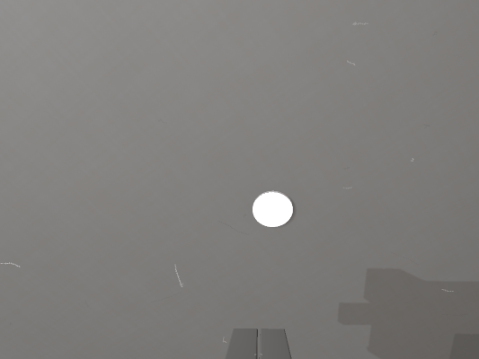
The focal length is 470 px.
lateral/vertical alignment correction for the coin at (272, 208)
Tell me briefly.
Just 7 millimeters right and 4 millimeters up.

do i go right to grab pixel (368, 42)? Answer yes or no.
yes

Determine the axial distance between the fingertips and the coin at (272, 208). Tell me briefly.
104 millimeters more.

